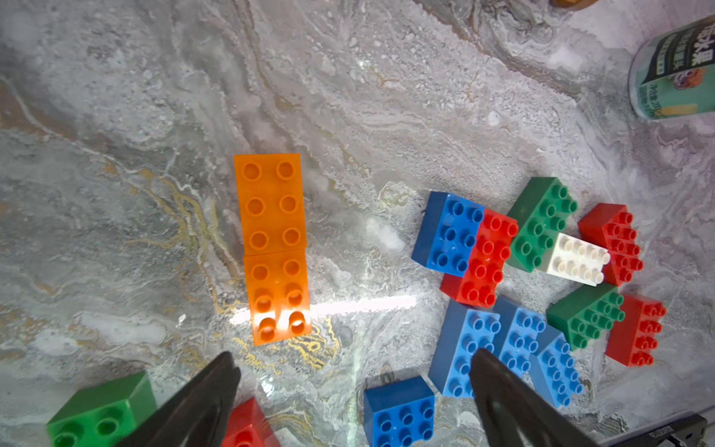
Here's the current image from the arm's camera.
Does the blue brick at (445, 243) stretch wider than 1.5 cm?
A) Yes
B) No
A
